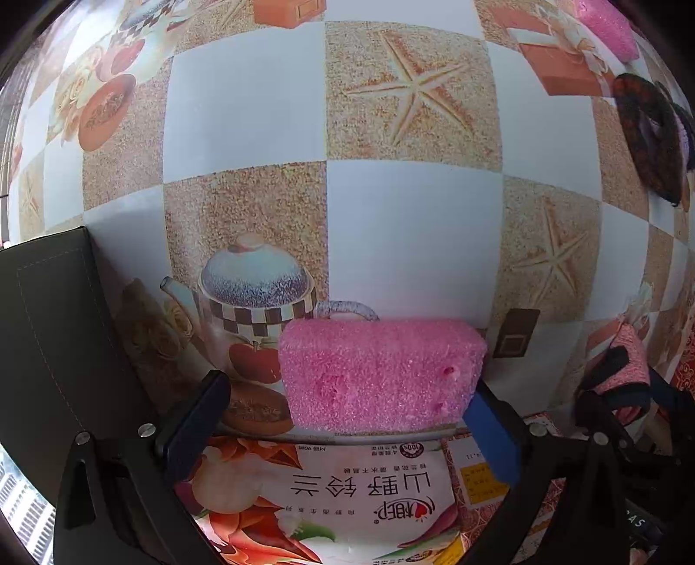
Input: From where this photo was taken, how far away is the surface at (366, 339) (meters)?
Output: That's 0.088 m.
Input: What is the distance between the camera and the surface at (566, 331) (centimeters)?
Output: It's roughly 9.9 cm from the lens.
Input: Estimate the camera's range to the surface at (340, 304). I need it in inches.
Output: Roughly 3.9 in from the viewpoint.
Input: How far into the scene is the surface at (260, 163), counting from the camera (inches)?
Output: Close to 3.2 in.
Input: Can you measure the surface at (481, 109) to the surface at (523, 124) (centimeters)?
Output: They're about 2.0 cm apart.
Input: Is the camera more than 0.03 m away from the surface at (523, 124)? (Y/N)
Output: Y.
